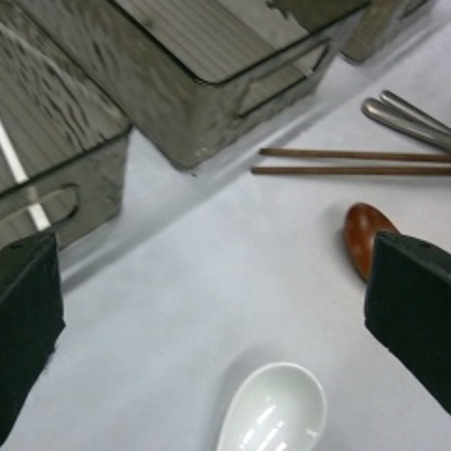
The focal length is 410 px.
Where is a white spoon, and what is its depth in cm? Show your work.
Location: (273, 410)
Opposite edges: (228, 406), (326, 406)
Apparent size = 326 - 228 = 98 px
Actual size: about 4.7 cm
Distance = focal length * actual size / apparent size = 410 * 4.7 / 98 = 19.7 cm
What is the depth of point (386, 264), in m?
0.088
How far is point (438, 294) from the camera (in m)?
0.075
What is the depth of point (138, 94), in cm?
25.3
